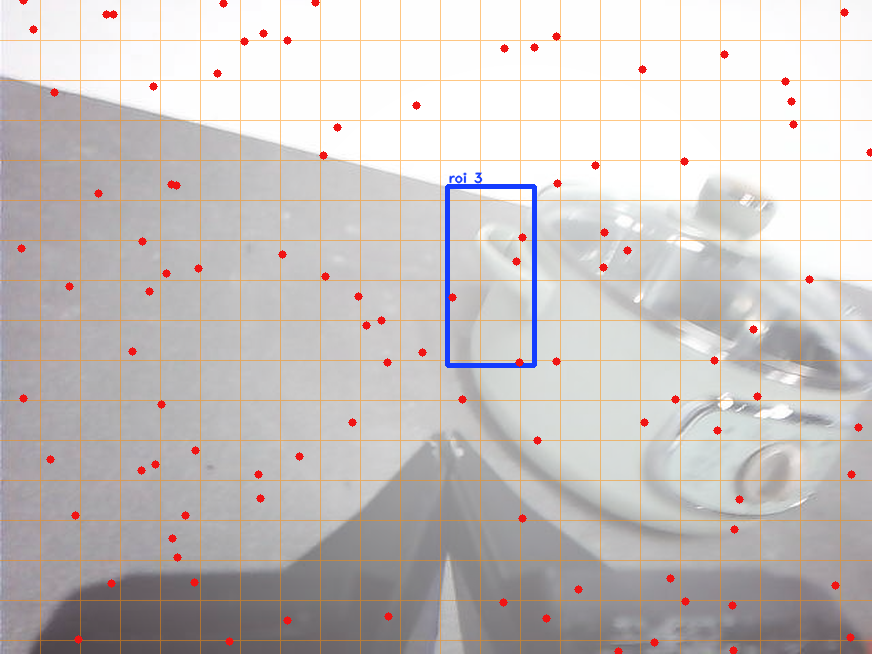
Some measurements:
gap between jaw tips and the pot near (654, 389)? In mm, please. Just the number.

220

